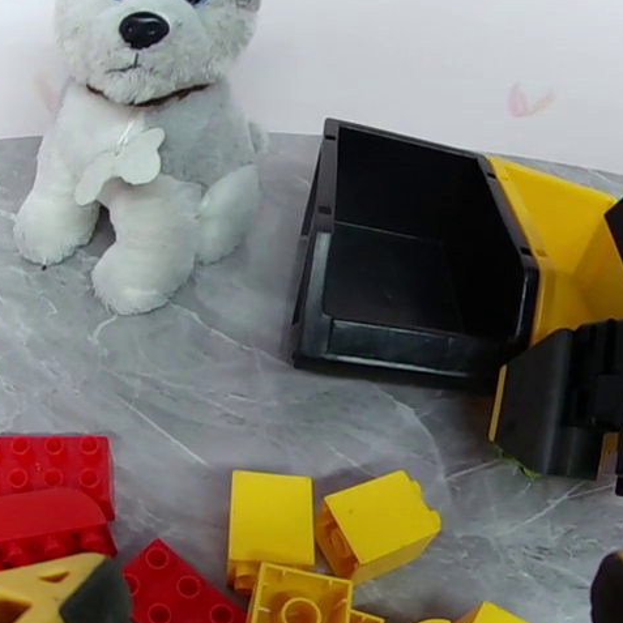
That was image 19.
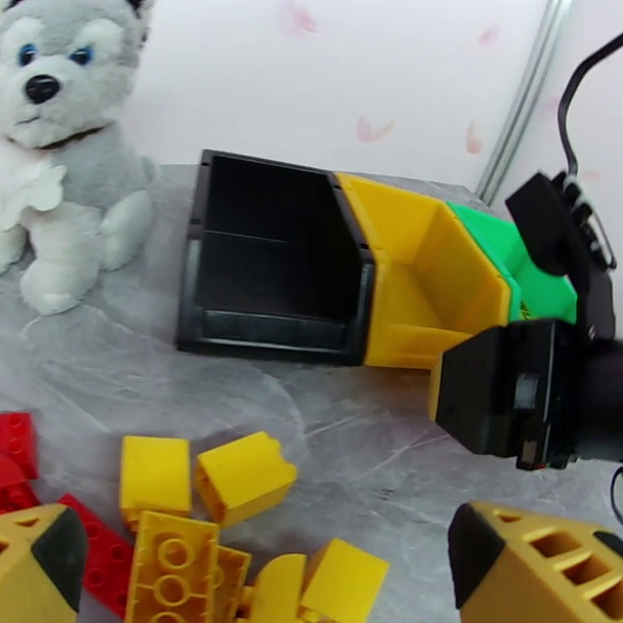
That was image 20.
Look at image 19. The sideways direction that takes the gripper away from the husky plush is right.
